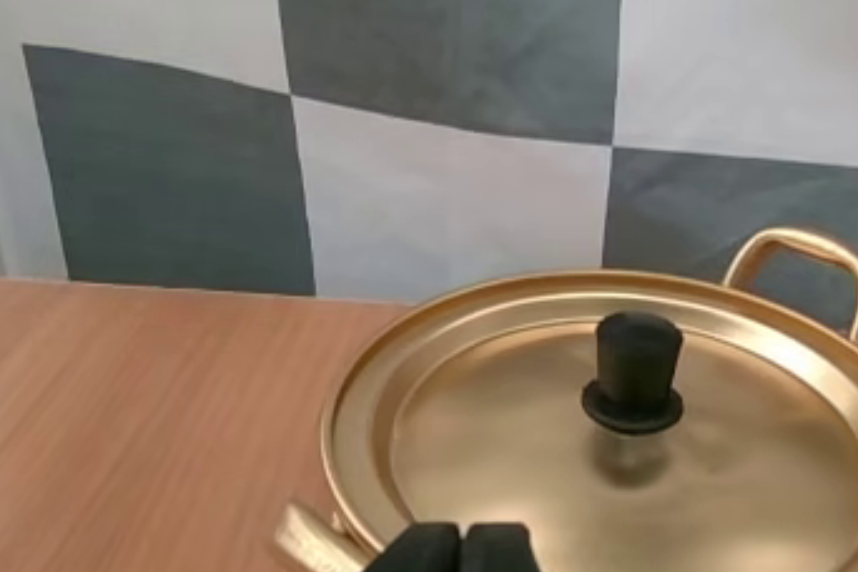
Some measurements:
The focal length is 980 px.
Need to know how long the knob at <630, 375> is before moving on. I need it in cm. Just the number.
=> 3.3
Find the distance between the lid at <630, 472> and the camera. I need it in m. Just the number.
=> 0.248
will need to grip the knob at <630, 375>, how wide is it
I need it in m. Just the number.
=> 0.021
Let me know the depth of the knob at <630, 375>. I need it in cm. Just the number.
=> 25.6
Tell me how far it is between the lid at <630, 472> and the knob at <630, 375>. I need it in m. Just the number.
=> 0.026
